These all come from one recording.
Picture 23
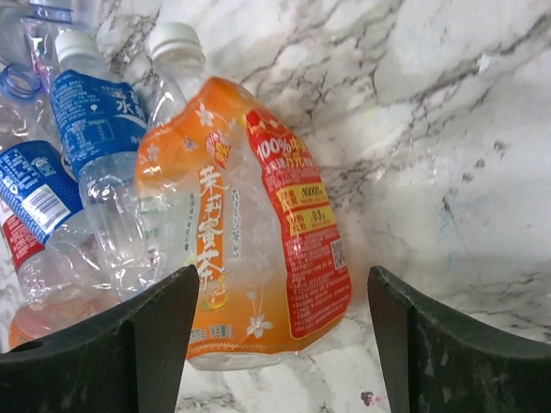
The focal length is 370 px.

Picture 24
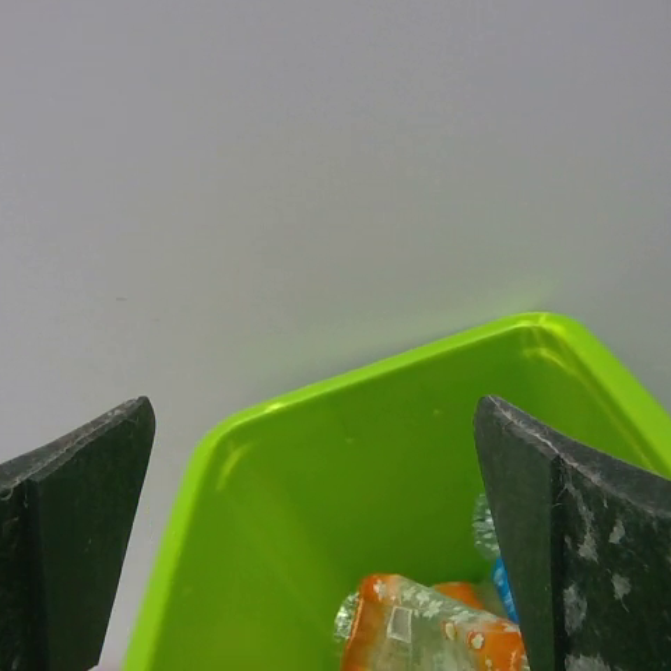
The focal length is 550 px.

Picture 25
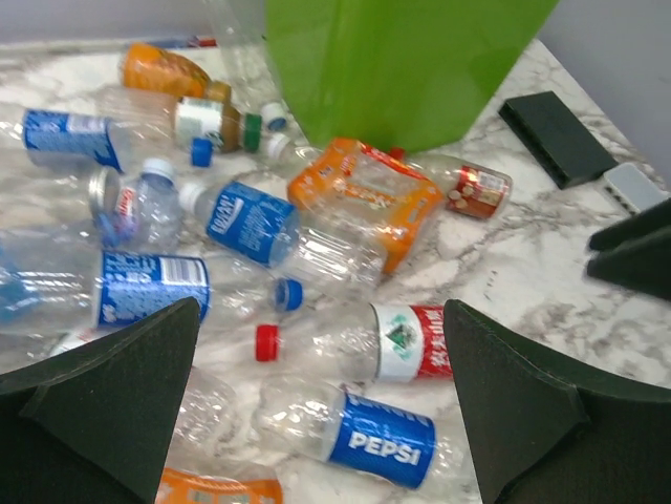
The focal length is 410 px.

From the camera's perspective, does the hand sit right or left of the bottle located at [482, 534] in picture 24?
left

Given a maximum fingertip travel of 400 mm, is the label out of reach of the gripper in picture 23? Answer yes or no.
No.

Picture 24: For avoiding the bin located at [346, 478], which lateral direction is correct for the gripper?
left

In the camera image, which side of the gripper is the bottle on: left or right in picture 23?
left

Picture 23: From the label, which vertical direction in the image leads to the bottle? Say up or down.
down

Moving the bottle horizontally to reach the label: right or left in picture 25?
right

